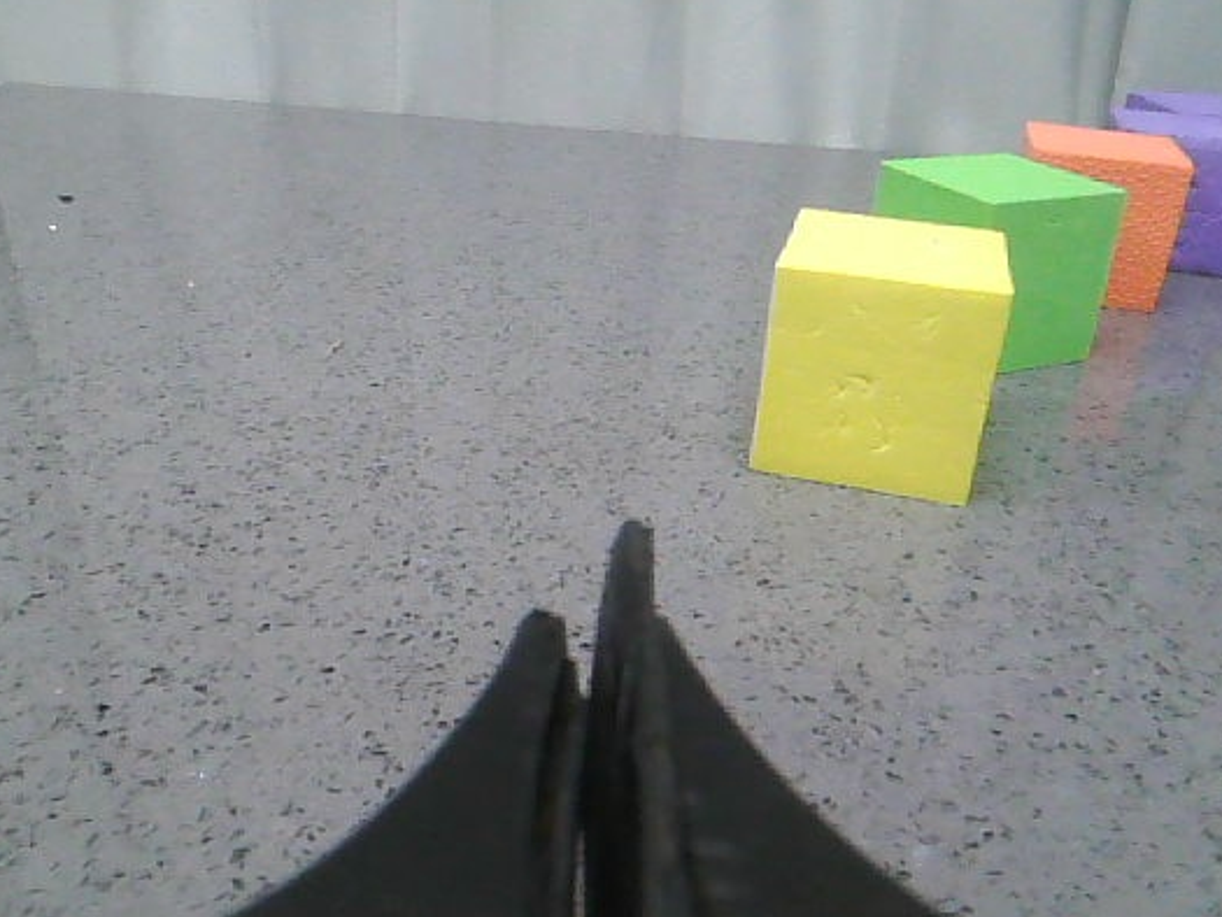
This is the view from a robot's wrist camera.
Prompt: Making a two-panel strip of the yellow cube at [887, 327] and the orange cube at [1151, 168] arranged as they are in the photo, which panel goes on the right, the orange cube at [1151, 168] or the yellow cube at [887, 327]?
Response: the orange cube

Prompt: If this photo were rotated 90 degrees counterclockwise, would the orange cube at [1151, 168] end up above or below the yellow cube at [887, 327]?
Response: above

